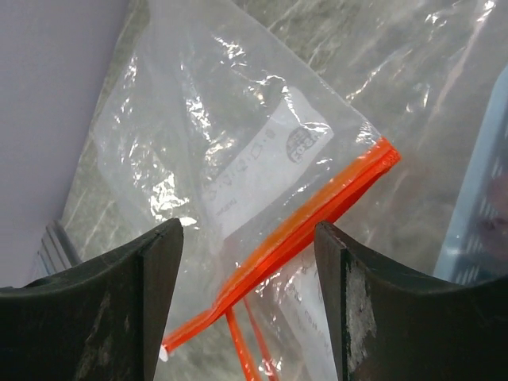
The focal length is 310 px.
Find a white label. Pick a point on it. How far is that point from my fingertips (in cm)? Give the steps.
Where the fingertips would meet: at (253, 223), depth ≈ 14.9 cm
White label: at (282, 150), depth ≈ 25.9 cm
Forward = object depth − fingertip depth = 25.9 − 14.9 = 11.0 cm
Right of the fingertips ≈ 2.2 cm
Down from the fingertips ≈ -4.8 cm
Distance = √(forward² + right² + down²) = √(11.0² + 2.2² + (-4.8)²) = 12.2 cm
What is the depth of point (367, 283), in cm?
8.0
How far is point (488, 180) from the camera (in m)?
0.105
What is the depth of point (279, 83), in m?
0.274
